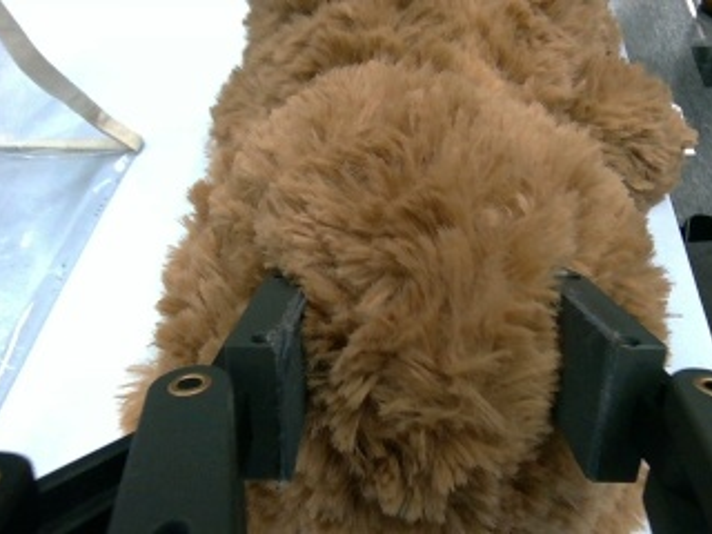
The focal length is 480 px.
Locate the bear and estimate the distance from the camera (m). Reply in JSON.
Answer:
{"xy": [419, 243], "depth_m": 0.086}

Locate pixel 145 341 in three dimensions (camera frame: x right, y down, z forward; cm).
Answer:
(-9.3, 3.3, 21.9)

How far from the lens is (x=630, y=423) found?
6.9 centimetres

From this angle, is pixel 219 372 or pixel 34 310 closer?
pixel 219 372

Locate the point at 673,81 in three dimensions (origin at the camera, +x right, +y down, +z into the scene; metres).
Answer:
(0.819, -0.480, 1.200)

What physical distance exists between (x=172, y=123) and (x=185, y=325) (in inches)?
9.31

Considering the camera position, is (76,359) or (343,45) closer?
(343,45)

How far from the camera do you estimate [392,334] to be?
8.0 cm

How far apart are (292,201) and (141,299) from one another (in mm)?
169

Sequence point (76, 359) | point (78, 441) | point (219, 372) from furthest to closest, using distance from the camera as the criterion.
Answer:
point (76, 359) > point (78, 441) > point (219, 372)

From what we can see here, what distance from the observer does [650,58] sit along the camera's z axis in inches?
49.72

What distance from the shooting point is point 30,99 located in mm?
332

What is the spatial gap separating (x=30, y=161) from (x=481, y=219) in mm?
309

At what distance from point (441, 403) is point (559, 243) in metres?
0.038

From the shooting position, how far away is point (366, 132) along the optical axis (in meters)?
0.096

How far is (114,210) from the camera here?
266 millimetres

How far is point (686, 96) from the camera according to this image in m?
1.163

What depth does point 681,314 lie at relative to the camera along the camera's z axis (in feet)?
0.601
